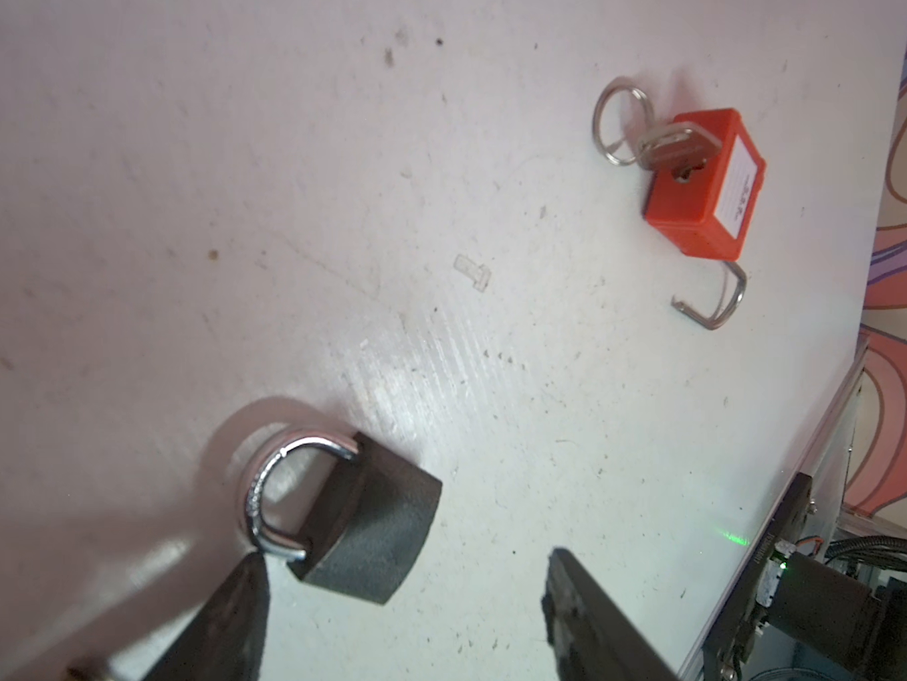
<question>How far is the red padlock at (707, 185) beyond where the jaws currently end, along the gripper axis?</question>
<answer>95mm along the approach axis.</answer>
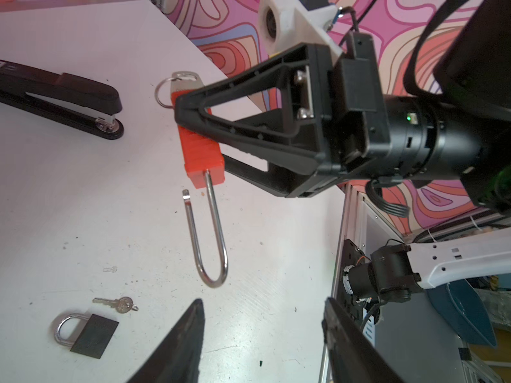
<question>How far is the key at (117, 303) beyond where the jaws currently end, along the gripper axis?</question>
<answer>108mm along the approach axis.</answer>
